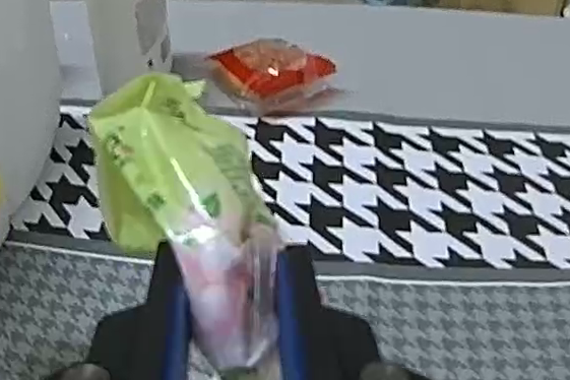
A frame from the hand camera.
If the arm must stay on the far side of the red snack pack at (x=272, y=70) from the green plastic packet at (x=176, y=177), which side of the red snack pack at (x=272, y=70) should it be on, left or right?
right
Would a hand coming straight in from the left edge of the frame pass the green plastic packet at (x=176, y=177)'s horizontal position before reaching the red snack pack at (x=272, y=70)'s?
yes
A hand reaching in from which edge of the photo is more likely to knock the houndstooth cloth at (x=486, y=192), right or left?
right
